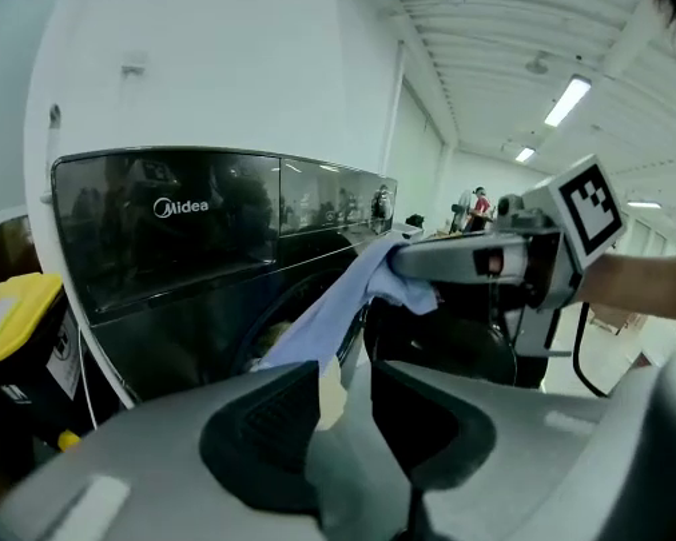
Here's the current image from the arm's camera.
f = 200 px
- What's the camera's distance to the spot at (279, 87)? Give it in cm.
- 78.5 cm
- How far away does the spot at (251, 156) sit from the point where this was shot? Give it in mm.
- 169 mm
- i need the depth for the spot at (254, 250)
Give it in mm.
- 212 mm
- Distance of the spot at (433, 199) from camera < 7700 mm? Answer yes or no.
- Yes
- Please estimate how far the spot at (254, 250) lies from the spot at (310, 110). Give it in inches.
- 47.6 in
